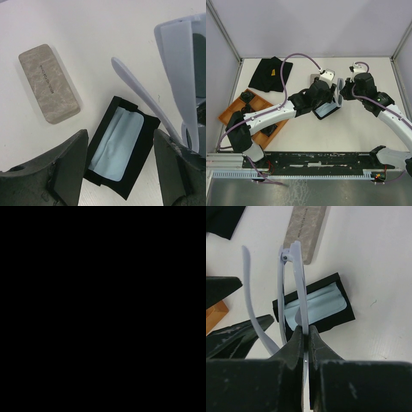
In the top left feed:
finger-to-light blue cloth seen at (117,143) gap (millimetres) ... 202
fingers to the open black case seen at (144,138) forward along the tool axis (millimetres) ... 95
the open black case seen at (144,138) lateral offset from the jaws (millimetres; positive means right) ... +45
